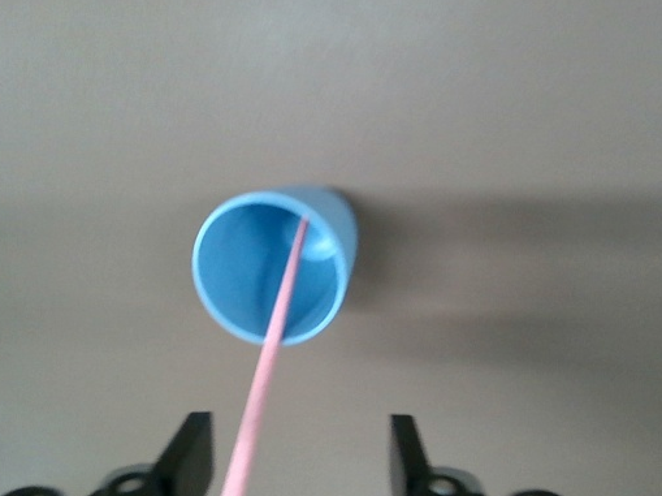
At which pixel can you see the cup, and how far away, in centimeters? (232,270), 28.7cm
Give the pixel coordinates of a chopstick. (263,387)
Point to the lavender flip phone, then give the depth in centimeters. Lavender flip phone not visible
